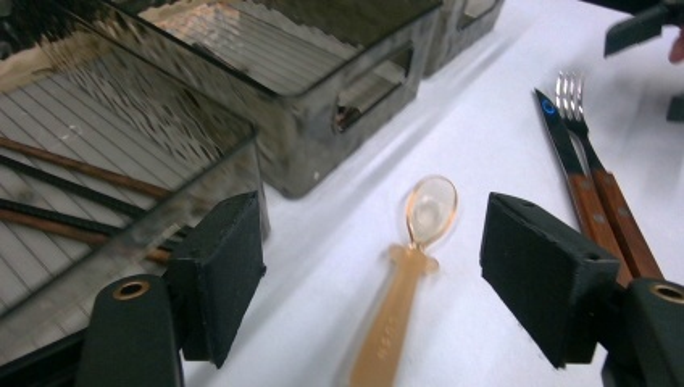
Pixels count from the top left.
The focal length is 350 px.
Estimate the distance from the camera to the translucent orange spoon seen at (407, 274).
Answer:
Looks like 181 mm.
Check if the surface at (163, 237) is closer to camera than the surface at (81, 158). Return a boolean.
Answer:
true
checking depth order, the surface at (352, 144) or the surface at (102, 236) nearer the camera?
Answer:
The surface at (102, 236) is in front.
